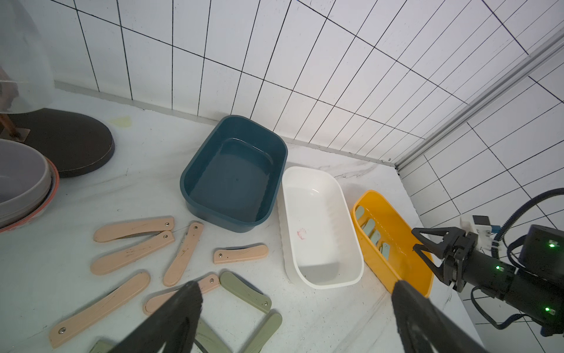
<question>What's the depth of the surface at (x=354, y=246) in this frame in centimeters?</question>
<answer>42.5 cm.</answer>
<question>Less than 40 cm between the lens and the surface at (x=98, y=331)? Return a boolean.</question>
<answer>True</answer>
<question>Judging from the image, how far is the surface at (x=354, y=246) from the surface at (x=164, y=75) in centimeters?</question>
<answer>53.6 cm.</answer>
<question>Estimate the distance from the camera to the surface at (x=338, y=247). [centimeters]</question>
<answer>46.1 cm.</answer>
